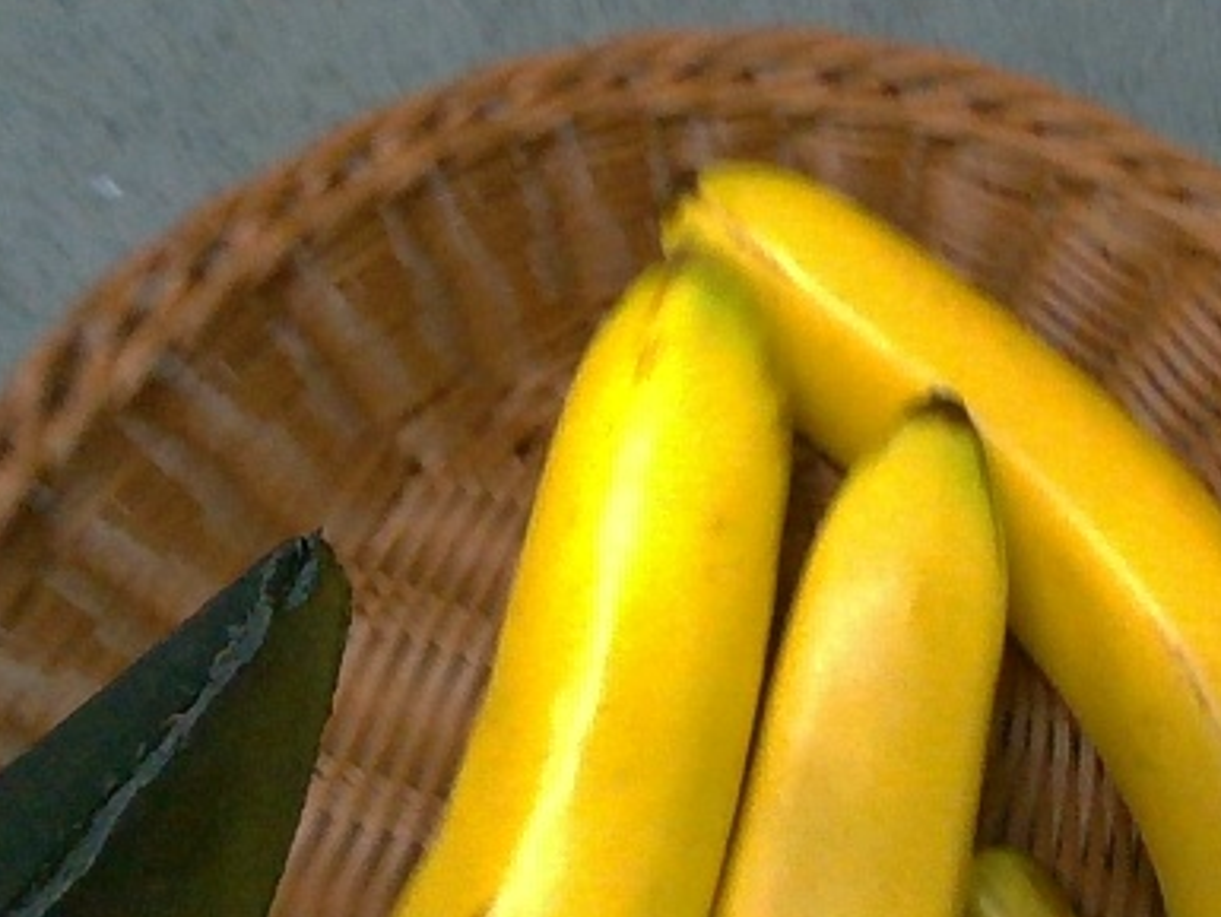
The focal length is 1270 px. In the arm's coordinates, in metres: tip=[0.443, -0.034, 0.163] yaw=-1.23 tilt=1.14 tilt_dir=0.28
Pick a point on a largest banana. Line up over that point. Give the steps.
Largest banana: pixel (559, 893)
Where the gripper would land: (699, 784)
Gap right in the image ≈ -0.017 m
Gap up in the image ≈ -0.014 m
Image right, in the arm's axes = (cos(yaw), sin(yaw)) = (cos(-1.23), sin(-1.23)) = (0.334, -0.942)
Image up, in the arm's axes = (-sin(yaw), cos(yaw)) = (0.942, 0.334)
Move = gap right × image right + gap up × image up = -0.017 × (0.334, -0.942) + (-0.014) × (0.942, 0.334) = (-0.019, 0.011) m
Goal = tip + move = (0.443, -0.034) + (-0.019, 0.011) = (0.424, -0.023) m
Length of the move = √((-0.019)² + 0.011²) = 0.022 m
Lined up already (within 0.02 m)? 0.022 ≥ 0.02, so no
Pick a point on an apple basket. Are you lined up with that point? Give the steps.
Apple basket: pixel (340, 353)
Where the gripper would land: (699, 784)
Gap right in the image ≈ -0.062 m
Gap up in the image ≈ 0.077 m
Image right, in the arm's axes = (cos(yaw), sin(yaw)) = (cos(-1.23), sin(-1.23)) = (0.334, -0.942)
Image up, in the arm's axes = (-sin(yaw), cos(yaw)) = (0.942, 0.334)
Move = gap right × image right + gap up × image up = -0.062 × (0.334, -0.942) + 0.077 × (0.942, 0.334) = (0.052, 0.084) m
Goal = tip + move = (0.443, -0.034) + (0.052, 0.084) = (0.495, 0.050) m
Length of the move = √(0.052² + 0.084²) = 0.099 m
Lined up (within 0.02 m)? 0.099 ≥ 0.02, so no
